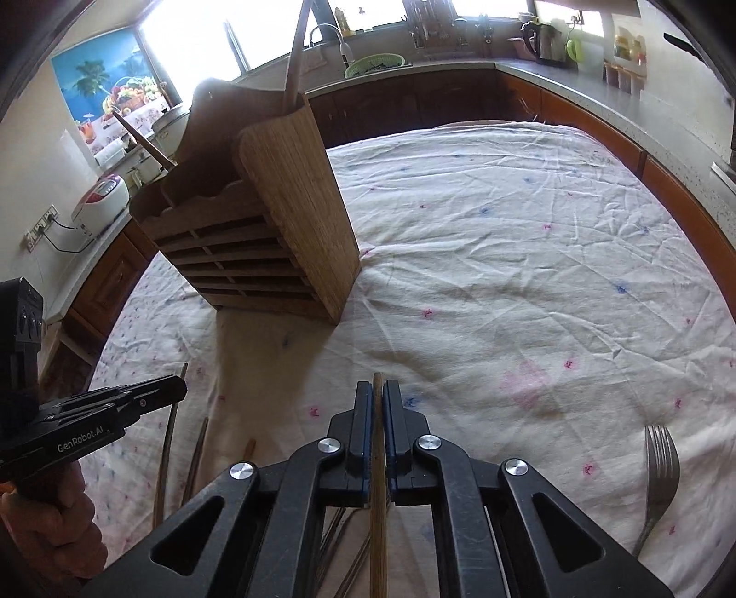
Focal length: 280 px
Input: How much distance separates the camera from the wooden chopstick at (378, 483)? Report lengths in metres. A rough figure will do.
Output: 0.11
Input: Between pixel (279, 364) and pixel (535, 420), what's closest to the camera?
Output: pixel (535, 420)
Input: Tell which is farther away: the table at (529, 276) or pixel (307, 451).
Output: table at (529, 276)
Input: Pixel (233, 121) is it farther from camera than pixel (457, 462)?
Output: yes
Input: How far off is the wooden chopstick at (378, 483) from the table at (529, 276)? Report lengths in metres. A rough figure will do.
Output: 0.16
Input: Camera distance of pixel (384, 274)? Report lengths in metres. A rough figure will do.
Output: 0.22
